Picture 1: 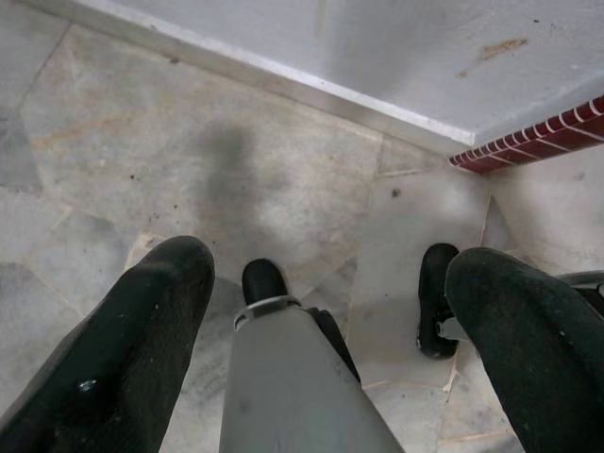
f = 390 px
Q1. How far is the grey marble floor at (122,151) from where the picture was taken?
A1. 64.1 centimeters

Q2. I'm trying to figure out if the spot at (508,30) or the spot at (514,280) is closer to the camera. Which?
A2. The spot at (514,280)

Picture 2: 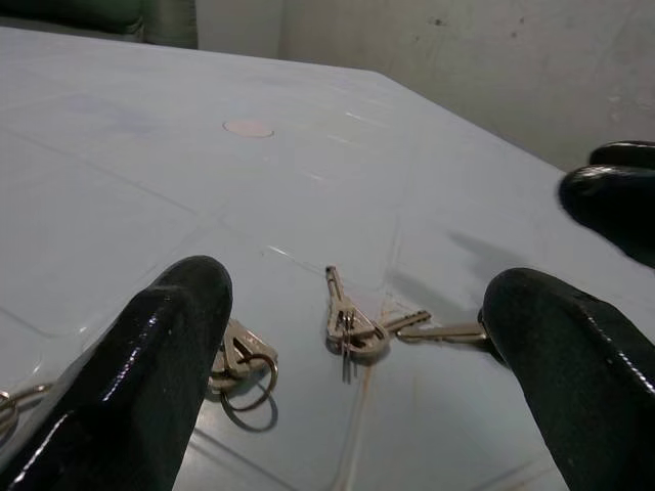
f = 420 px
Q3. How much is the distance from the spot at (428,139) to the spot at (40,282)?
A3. 45.4 centimeters

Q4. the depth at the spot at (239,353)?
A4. 17.1 centimeters

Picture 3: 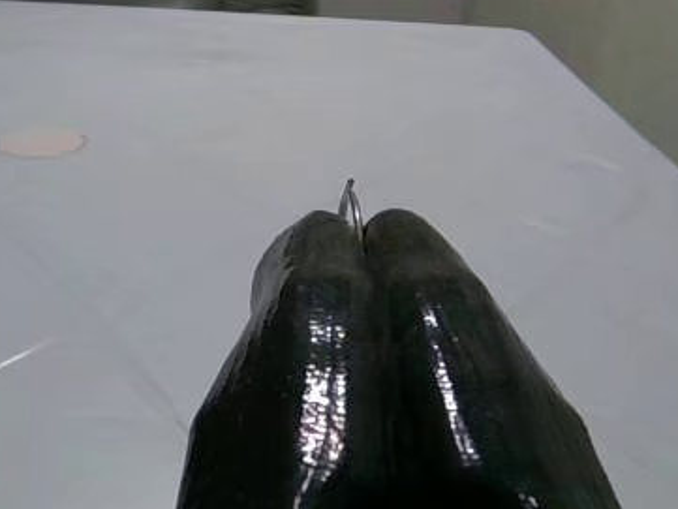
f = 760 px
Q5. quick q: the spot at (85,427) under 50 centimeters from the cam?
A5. Yep

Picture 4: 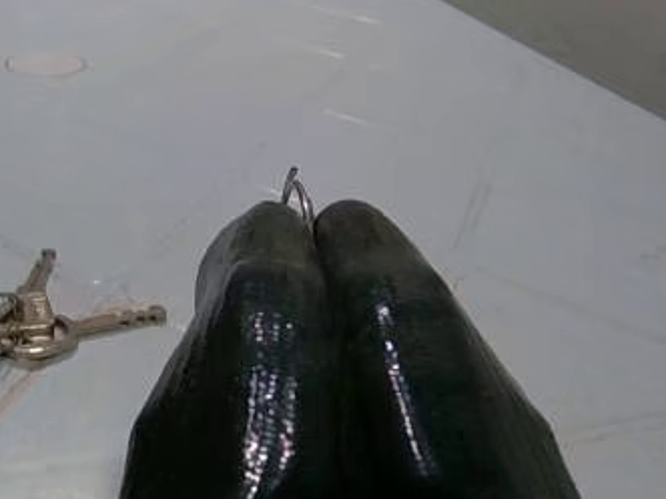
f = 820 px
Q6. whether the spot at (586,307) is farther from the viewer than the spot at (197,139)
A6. Nope

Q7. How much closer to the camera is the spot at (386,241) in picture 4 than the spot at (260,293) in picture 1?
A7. 53.4 centimeters

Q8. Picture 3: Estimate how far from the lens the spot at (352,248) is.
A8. 8.6 centimeters

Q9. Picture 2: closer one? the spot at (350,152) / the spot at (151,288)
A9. The spot at (151,288)

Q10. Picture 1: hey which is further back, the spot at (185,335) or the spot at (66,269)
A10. The spot at (66,269)

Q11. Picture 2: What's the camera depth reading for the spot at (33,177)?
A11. 26.0 centimeters

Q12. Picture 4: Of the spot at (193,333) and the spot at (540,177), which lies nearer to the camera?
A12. The spot at (193,333)

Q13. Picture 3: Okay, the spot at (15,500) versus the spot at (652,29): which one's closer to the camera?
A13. The spot at (15,500)

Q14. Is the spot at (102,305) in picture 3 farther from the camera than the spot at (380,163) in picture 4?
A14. Nope

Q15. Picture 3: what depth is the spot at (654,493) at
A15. 25.1 centimeters

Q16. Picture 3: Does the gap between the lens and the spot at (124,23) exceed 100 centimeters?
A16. Nope

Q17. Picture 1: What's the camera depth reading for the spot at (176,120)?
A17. 64.6 centimeters

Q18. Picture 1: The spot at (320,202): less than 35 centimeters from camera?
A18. Nope

